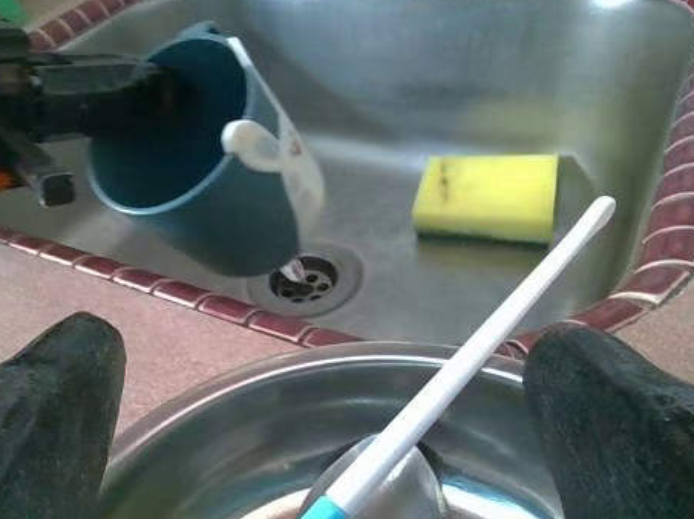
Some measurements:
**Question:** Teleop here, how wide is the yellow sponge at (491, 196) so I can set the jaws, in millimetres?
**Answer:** about 91 millimetres

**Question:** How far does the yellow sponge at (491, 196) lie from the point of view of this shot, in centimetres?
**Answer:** about 42.9 centimetres

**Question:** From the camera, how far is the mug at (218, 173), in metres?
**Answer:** about 0.228 metres

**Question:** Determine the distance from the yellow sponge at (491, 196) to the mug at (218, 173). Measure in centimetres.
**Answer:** about 26.7 centimetres

